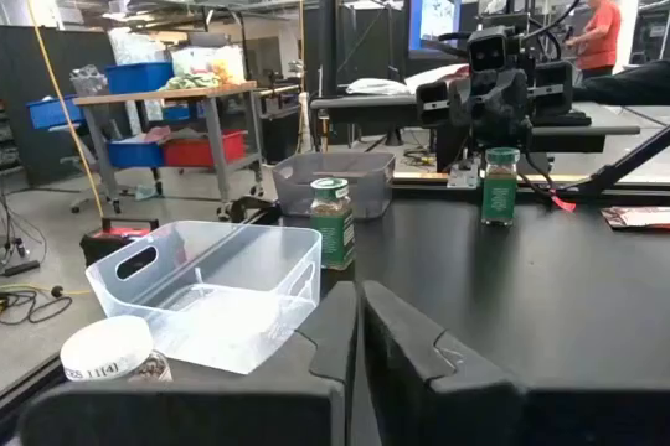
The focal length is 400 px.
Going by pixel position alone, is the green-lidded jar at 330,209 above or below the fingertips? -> In the photo, the green-lidded jar at 330,209 is above the fingertips.
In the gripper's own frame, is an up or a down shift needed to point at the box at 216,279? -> The gripper should go down.
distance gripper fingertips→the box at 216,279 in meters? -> 0.400 m, roughly.
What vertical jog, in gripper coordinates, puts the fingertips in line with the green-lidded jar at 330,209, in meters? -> You'd move 0.088 m down.
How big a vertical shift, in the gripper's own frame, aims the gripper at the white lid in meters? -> About 0.079 m down.
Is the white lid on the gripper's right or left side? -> Left!
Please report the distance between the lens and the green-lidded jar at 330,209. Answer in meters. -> That's 0.474 m.
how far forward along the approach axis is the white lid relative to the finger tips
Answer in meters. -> About 0.081 m.
